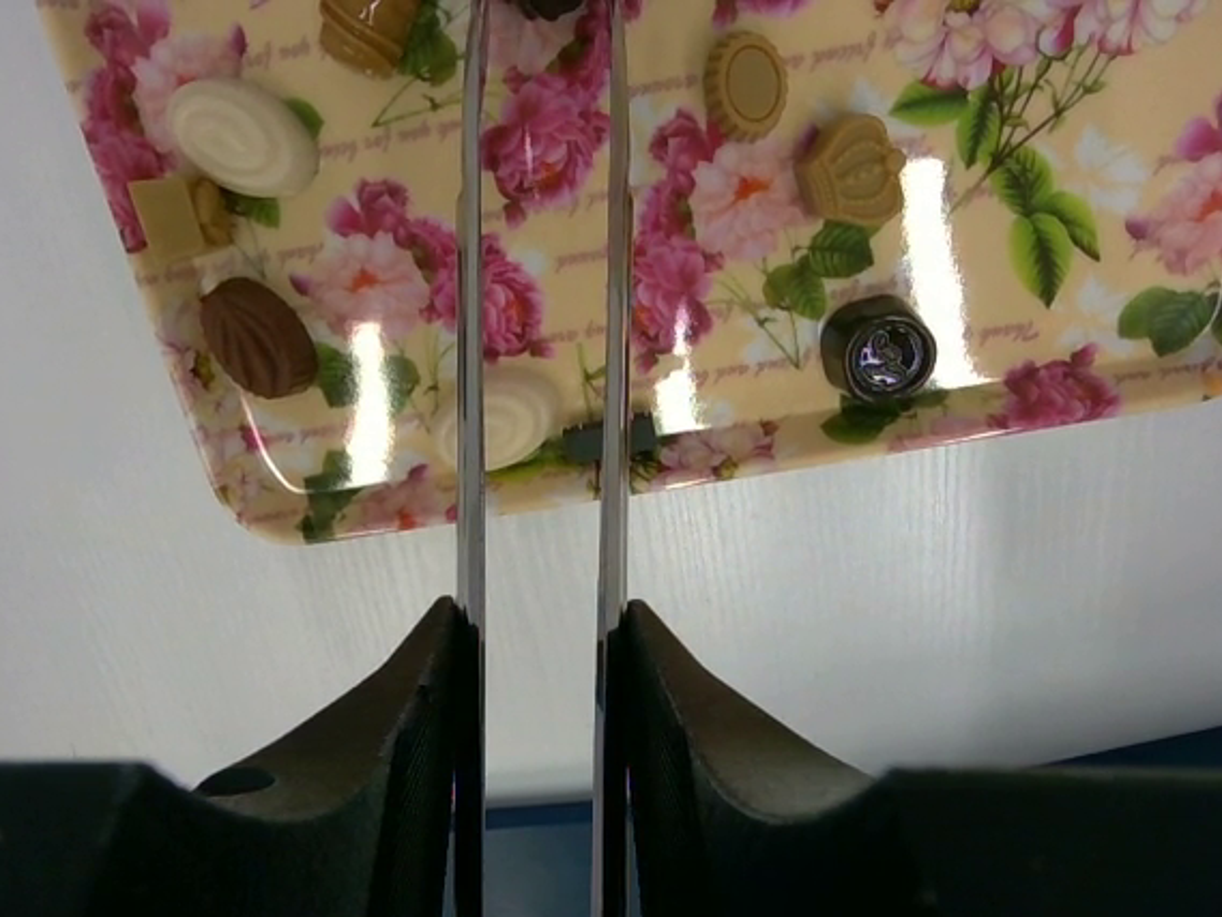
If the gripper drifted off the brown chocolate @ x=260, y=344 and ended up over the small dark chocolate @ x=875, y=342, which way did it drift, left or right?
Right.
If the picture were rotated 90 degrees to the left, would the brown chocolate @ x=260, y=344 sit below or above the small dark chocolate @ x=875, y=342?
Below.
